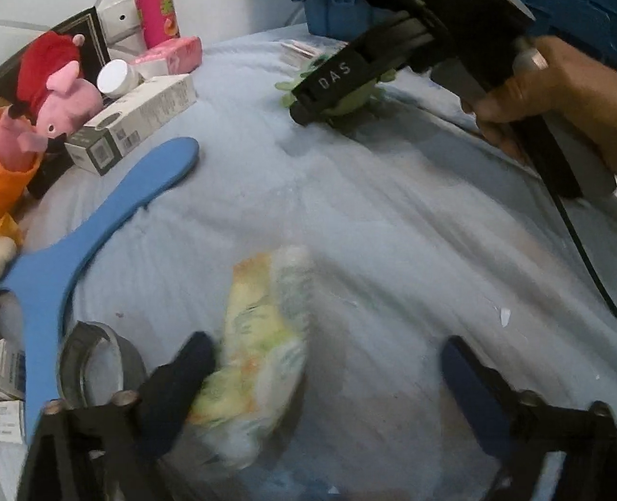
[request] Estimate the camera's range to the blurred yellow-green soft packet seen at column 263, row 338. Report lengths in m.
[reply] 0.098 metres
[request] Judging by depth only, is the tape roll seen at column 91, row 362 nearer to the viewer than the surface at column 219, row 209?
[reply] yes
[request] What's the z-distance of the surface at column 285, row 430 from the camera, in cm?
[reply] 9.7 centimetres
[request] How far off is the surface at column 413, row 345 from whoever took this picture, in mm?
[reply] 112 millimetres
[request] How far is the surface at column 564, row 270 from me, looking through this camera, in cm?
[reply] 12.2 centimetres
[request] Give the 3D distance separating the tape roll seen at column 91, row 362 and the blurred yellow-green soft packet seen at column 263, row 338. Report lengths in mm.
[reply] 100 millimetres
